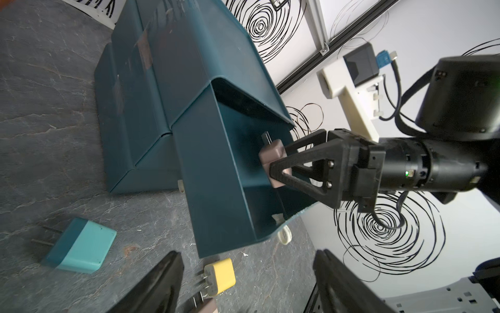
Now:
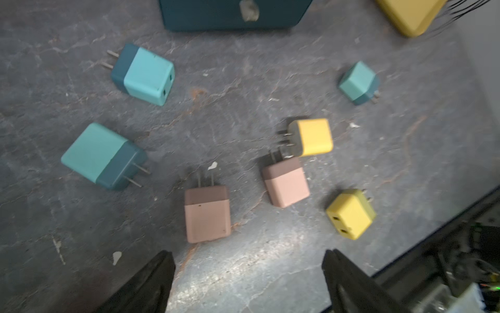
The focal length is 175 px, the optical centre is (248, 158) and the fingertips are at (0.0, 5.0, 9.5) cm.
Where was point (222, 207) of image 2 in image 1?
out of view
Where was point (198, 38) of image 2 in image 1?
[136, 197]
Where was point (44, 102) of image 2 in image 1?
out of view
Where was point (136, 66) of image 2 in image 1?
[82, 242]
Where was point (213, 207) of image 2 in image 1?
out of view
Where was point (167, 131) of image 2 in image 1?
[91, 302]
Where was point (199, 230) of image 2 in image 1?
out of view
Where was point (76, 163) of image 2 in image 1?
out of view
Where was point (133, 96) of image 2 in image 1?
[60, 268]
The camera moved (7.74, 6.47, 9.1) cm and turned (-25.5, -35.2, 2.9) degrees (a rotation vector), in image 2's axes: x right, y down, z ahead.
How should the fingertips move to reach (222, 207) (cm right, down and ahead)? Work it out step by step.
Same point in image 1: out of view, so can't triangulate
Estimated depth ≈ 16.7 cm
Right of the camera ≈ -2.4 cm
Down from the camera ≈ 4.4 cm
From the fingertips = (right, down, depth) − fingertips = (-2.4, 4.4, 16.7) − (0.0, 5.0, 9.5) = (-2.4, -0.6, 7.2) cm
Would the fingertips close on that exact spot? no
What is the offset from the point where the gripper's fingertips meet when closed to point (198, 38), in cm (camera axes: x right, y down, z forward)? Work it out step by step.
Same point in image 1: (136, 197)
Lens distortion: small, but non-square pixels can throw off triangulation
Estimated depth ≈ 21.8 cm
Right of the camera ≈ -6.2 cm
Down from the camera ≈ -14.0 cm
From the fingertips = (right, down, depth) − fingertips = (-6.2, -14.0, 21.8) − (0.0, 5.0, 9.5) = (-6.2, -19.0, 12.3) cm
Would the fingertips close on that exact spot? no
